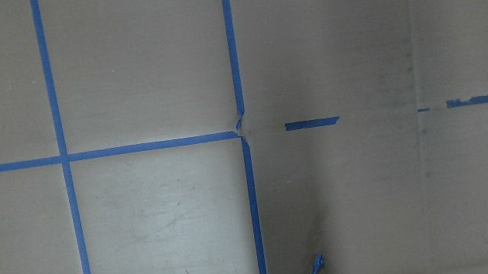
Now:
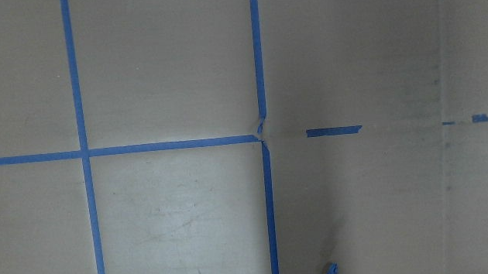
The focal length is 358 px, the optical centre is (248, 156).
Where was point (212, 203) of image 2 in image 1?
[196, 202]
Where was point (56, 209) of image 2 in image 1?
[39, 216]
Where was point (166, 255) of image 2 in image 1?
[153, 255]
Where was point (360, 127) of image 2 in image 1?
[338, 118]
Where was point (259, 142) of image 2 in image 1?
[238, 137]
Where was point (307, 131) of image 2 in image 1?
[286, 125]
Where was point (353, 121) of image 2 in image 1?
[331, 112]
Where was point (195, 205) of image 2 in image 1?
[179, 204]
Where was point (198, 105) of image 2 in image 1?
[176, 104]
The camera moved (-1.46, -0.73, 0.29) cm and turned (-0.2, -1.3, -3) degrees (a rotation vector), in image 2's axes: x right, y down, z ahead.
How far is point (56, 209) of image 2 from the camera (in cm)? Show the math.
Match in image 1: (39, 216)
Lens distortion: small
Corrected for the turn = (39, 216) rotated by (0.2, 1.3, 3) degrees = (47, 203)
Parallax in x = 47 - 56 = -9 px, too small to triangulate
Estimated depth ≈ 48.8 cm
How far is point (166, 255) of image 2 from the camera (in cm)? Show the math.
Match in image 1: (153, 255)
Lens distortion: small
Corrected for the turn = (153, 255) rotated by (0.2, 1.3, 3) degrees = (157, 248)
Parallax in x = 157 - 166 = -9 px, too small to triangulate
Estimated depth ≈ 49.8 cm
